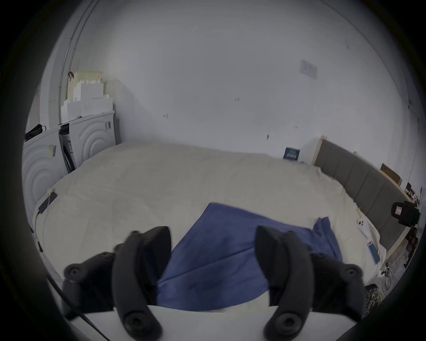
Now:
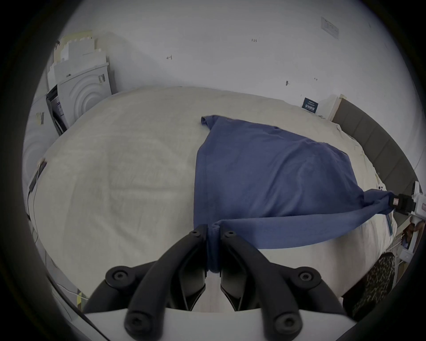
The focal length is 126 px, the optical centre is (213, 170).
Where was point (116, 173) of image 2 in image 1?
[118, 226]
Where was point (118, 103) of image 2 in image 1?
[120, 157]
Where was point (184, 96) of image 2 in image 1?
[173, 160]
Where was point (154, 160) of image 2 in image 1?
[144, 221]
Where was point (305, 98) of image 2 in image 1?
[287, 148]
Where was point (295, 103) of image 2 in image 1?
[277, 154]
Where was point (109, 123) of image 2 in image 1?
[112, 179]
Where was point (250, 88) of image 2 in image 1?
[234, 145]
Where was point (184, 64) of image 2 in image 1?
[177, 123]
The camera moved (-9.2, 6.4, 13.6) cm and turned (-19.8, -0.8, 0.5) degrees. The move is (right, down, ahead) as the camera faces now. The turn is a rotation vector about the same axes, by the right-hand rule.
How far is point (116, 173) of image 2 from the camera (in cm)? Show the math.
Same point in image 1: (118, 226)
Lens distortion: too large to triangulate
Depth by eye ≈ 22.5 cm
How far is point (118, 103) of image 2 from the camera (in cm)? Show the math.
Same point in image 1: (120, 157)
Lens distortion: too large to triangulate
Depth by eye ≈ 53.1 cm
